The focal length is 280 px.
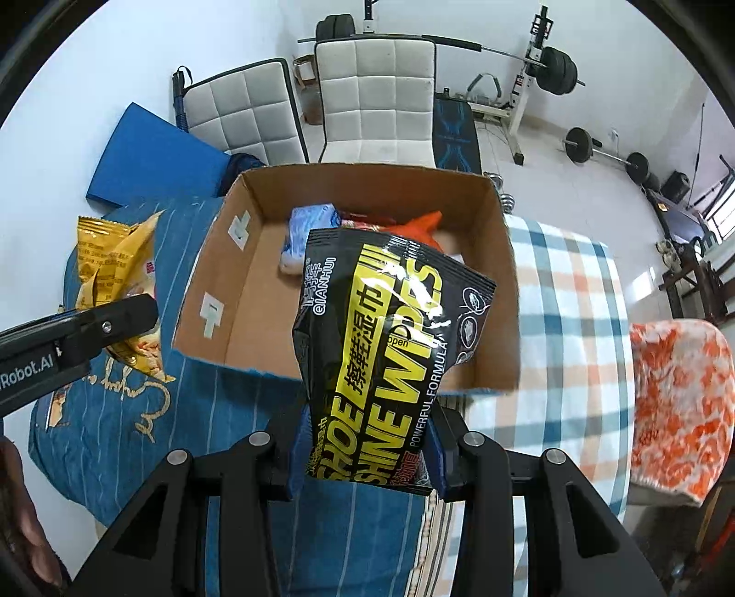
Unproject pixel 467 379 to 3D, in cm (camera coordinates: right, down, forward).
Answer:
(12.5, 8.4, 32.6)

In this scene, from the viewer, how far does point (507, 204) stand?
47.96 inches

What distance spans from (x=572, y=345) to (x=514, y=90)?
192.3 cm

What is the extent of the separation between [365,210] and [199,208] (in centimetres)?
32.8

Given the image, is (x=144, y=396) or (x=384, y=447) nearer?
(x=384, y=447)

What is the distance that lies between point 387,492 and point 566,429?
0.833ft

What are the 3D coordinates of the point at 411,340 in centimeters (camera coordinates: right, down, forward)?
(1.5, 1.0, 9.1)

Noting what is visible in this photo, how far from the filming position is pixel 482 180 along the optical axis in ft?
1.005

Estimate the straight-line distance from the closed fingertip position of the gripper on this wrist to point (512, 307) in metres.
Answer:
0.191

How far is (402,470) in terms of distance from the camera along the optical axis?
0.103 meters

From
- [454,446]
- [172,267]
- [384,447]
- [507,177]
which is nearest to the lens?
[454,446]

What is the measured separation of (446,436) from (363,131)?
3.616 feet

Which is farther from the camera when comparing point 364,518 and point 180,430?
point 180,430

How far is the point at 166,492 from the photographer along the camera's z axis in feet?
0.169

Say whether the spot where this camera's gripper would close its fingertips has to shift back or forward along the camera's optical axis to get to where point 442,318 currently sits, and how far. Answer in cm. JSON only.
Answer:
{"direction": "back", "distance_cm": 3.5}

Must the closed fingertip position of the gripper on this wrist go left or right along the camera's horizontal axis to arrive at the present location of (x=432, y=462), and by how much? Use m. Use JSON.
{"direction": "right", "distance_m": 0.020}

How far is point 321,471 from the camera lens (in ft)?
0.349

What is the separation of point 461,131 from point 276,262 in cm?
149.2

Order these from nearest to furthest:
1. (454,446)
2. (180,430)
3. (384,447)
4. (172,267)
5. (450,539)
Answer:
(454,446) → (384,447) → (450,539) → (180,430) → (172,267)

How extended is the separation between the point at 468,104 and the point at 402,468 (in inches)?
79.42

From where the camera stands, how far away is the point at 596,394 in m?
0.297

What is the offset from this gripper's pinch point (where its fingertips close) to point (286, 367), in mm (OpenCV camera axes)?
(-101, 35, 213)

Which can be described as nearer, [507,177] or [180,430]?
[180,430]

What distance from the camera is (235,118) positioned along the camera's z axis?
2.334ft

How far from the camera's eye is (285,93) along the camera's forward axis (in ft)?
2.150

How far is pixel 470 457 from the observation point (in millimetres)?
71

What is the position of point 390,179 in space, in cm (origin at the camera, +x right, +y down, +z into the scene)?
(3.0, -16.7, 33.1)
